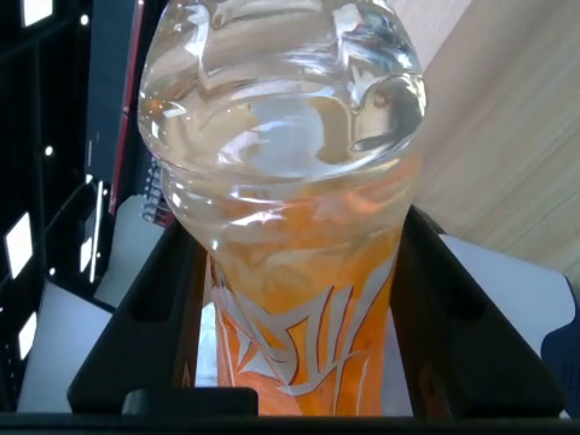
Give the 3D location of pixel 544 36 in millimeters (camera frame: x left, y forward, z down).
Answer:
(-179, 291, -128)

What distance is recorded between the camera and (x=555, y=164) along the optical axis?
0.241 metres

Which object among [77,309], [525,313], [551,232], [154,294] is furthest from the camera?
[77,309]

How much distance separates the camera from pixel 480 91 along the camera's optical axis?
345mm

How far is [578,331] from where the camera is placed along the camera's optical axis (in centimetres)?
16.3

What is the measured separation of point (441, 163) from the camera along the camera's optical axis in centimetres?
36.8

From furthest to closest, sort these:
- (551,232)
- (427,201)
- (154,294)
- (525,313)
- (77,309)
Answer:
(77,309) → (427,201) → (551,232) → (525,313) → (154,294)

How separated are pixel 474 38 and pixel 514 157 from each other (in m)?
0.172

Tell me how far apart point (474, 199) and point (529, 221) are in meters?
0.063

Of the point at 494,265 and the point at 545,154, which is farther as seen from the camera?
the point at 545,154

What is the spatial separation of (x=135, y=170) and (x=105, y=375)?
87.41 inches

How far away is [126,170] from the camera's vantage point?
6.884ft

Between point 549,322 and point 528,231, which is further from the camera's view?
point 528,231

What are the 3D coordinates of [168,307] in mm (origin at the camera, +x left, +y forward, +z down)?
(26, 84, 20)

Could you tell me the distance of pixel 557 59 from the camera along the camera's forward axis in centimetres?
27.0

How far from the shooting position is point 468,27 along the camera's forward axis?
405mm

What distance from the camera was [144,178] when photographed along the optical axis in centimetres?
212.9

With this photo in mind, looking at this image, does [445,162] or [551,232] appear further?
[445,162]

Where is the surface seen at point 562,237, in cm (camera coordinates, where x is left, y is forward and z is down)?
(-14.4, 21.9, 1.1)

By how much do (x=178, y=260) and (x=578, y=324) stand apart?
0.163m

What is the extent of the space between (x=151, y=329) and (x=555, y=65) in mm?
304

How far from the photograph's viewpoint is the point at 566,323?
0.538 ft
